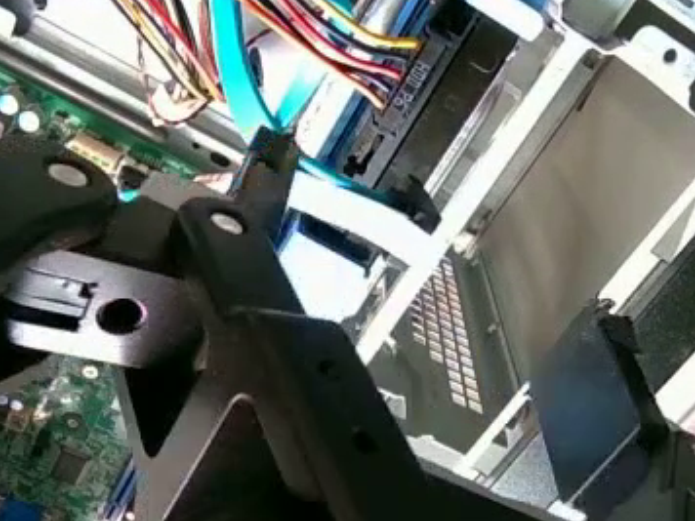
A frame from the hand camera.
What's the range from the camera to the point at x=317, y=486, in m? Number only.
0.07
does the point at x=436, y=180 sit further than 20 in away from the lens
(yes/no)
no
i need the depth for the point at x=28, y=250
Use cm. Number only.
9
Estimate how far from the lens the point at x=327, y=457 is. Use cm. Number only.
7
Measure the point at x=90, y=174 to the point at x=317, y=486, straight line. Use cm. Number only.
5
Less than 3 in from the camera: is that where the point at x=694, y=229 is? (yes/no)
no
